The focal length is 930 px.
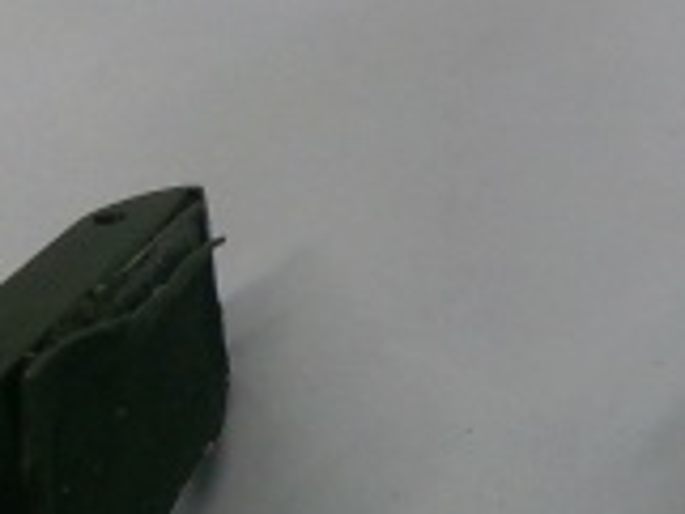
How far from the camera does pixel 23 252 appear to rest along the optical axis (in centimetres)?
11.8

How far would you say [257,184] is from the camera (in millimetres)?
118

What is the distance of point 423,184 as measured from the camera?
0.376 ft

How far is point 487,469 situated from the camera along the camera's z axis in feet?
0.322

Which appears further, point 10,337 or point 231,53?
point 231,53

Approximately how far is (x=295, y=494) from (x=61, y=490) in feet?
0.118

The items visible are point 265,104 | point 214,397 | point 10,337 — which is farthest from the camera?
point 265,104

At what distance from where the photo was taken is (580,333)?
10.3 centimetres

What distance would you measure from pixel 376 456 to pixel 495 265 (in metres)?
0.026

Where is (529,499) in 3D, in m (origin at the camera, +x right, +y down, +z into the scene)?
(0.020, 0.026, 0.096)

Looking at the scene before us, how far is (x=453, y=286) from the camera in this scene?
10.8 centimetres

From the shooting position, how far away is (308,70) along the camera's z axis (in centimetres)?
12.5

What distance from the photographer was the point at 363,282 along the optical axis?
110 mm

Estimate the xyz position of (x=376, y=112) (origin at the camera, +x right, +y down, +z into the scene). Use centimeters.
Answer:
(0.5, -1.9, 12.0)

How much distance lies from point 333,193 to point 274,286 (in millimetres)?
14

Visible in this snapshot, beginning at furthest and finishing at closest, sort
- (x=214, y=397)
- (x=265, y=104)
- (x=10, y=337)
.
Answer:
(x=265, y=104) > (x=214, y=397) > (x=10, y=337)

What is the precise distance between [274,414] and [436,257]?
0.084ft

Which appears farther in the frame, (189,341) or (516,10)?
(516,10)

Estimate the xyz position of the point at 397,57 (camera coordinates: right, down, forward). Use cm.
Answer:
(0.8, -2.7, 12.4)

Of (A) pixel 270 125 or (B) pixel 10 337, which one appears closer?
(B) pixel 10 337

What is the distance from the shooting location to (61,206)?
121 millimetres
